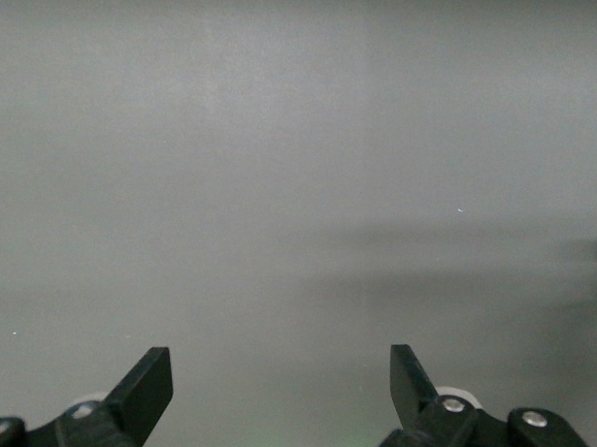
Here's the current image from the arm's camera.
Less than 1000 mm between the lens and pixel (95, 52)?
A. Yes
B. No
A
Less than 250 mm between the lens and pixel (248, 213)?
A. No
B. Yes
A
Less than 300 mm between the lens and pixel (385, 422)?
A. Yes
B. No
B
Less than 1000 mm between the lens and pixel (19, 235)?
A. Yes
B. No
A
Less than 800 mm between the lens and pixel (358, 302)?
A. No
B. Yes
B
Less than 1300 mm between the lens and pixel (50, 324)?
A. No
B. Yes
B
